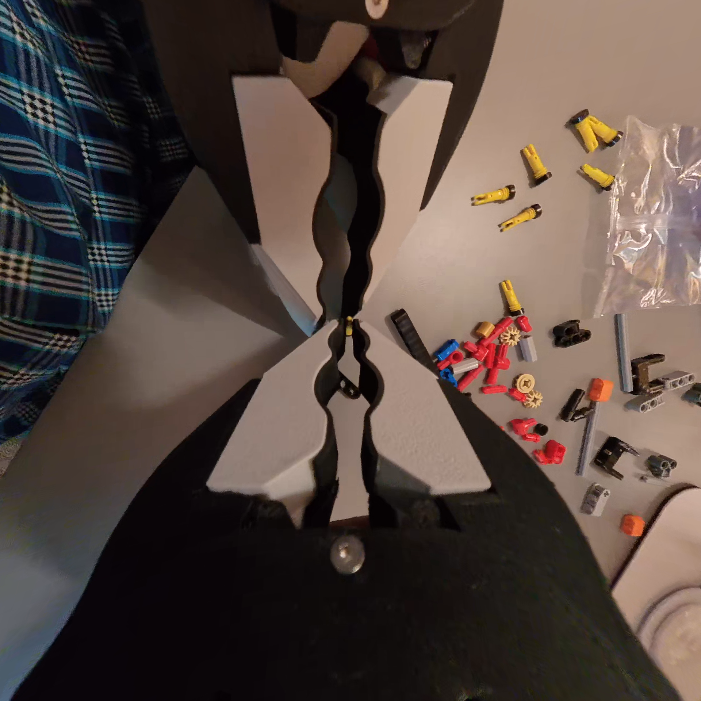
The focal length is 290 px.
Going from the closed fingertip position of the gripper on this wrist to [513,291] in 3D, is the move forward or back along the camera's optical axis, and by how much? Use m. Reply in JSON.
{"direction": "forward", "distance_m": 0.029}

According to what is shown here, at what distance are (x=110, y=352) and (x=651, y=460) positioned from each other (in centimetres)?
36.2

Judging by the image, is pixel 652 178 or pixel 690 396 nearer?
pixel 652 178

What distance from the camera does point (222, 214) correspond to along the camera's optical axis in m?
0.148

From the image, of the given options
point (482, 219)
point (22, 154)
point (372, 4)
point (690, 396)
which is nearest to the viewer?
point (372, 4)

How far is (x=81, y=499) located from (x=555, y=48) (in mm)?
356

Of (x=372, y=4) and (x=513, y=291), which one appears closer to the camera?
(x=372, y=4)

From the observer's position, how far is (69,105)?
0.363 ft

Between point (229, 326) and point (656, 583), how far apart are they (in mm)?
379

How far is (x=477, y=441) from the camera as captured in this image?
74mm

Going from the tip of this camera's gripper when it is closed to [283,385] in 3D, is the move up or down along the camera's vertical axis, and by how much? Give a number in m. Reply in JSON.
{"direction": "down", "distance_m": 0.026}

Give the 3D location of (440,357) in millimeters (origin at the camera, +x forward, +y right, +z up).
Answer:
(173, 53, -4)

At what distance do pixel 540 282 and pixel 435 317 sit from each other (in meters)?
0.072

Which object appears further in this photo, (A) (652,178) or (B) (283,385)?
(A) (652,178)

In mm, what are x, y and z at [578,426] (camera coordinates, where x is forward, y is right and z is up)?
(205, 159, -53)

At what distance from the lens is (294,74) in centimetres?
8.9

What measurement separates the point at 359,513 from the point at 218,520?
151 millimetres

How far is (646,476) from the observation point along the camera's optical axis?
8.67 inches

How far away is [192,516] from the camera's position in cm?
5.8

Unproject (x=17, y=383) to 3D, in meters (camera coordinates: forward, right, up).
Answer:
(0.107, -0.121, -0.012)

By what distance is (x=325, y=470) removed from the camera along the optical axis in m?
0.072

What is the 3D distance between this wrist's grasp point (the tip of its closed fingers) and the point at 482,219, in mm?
100

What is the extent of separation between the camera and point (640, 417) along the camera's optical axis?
0.213 m

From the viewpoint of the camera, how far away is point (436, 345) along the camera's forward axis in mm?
179

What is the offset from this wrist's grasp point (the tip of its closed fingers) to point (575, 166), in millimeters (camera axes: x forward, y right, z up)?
(23, 134, 95)

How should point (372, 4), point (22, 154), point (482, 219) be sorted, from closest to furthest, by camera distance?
point (372, 4) → point (22, 154) → point (482, 219)

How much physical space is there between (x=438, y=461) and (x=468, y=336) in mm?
128
